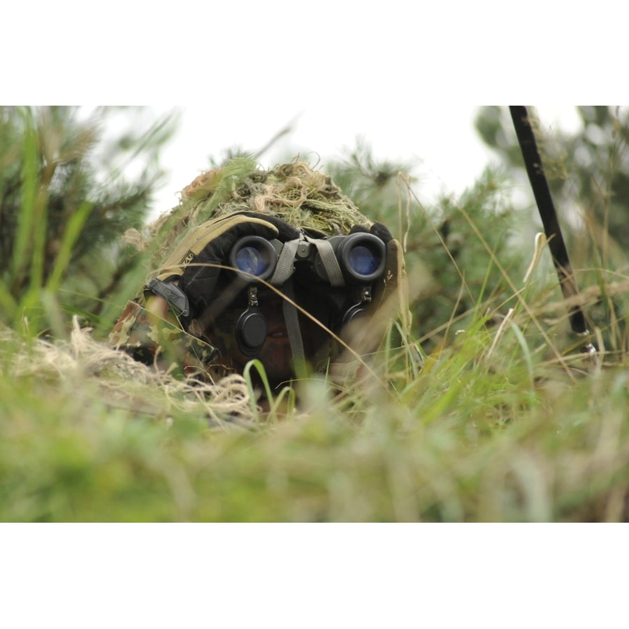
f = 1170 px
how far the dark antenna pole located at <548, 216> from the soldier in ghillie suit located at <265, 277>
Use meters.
0.37

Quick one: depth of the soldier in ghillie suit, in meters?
1.35

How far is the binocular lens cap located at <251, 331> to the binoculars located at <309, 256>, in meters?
0.12

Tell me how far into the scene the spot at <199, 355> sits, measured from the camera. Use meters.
1.32

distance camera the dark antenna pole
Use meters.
1.45

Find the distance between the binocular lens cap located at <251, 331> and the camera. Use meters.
1.35

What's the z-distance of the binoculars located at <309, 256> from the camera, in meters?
1.39

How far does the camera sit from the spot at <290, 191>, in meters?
1.59

